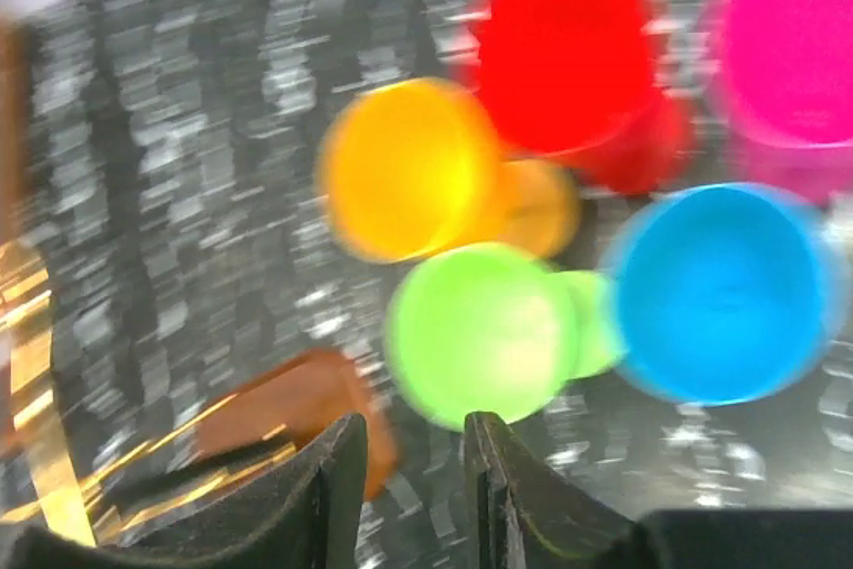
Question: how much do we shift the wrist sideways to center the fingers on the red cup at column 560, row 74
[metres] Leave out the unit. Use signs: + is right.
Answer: 0.064

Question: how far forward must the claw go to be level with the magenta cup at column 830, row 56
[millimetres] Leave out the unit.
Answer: 144

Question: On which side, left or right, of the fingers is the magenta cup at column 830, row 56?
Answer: right

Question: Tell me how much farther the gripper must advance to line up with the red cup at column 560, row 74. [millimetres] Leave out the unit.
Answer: 198

